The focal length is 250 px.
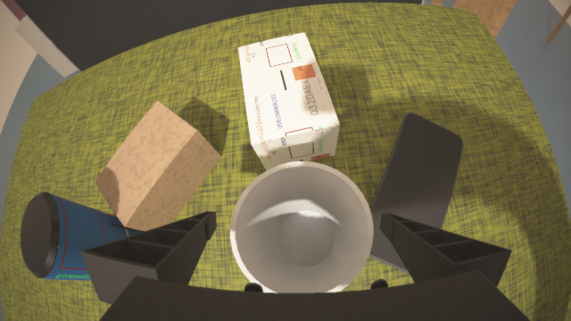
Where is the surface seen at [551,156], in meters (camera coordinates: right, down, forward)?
(0.358, -0.005, 0.194)

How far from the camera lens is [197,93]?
0.283 metres

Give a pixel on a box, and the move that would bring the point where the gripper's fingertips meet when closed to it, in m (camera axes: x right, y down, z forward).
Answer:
[287,102], offset (-0.006, -0.078, 0.059)

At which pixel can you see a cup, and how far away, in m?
(302, 229), 0.208 m

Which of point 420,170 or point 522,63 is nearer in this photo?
point 420,170

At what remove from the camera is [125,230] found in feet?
0.614

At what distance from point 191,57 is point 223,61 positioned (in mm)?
55

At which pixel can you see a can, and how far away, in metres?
(64, 235), 0.115 metres

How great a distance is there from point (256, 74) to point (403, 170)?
158mm

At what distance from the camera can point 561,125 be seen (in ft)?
3.560

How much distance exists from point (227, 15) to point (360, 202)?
561mm

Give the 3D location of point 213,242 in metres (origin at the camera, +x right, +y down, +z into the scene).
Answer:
(-0.067, 0.077, 0.215)

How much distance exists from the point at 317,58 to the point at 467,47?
23.1 cm

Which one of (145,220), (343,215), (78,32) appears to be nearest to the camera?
(343,215)

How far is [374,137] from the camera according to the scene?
0.770 feet

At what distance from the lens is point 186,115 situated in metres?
0.272

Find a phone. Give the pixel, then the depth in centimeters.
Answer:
(416,181), 20.5 centimeters

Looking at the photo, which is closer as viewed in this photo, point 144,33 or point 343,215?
point 343,215

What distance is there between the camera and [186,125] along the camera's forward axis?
193 mm

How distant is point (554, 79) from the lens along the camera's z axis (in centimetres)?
123.3

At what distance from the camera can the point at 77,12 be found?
38.0 centimetres
